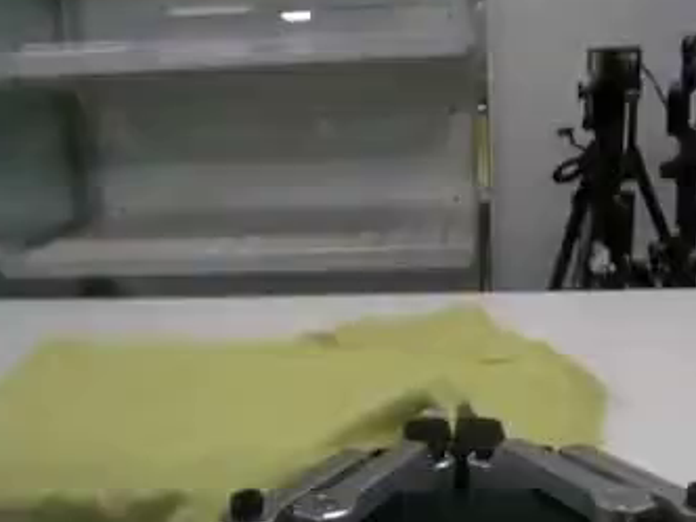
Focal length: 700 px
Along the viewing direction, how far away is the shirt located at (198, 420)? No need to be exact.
Around 0.5 meters.
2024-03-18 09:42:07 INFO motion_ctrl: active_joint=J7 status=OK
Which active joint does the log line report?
The log line reports J7 as the active joint.
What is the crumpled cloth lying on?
The cloth is lying on a white table.
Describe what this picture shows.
A robot gripper is over a crumpled yellowish cloth on a white table, with a glass-fronted cabinet or shelf unit and black tripod-like equipment in the background.
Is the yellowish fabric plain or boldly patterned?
It looks plain, with no bold pattern on it.
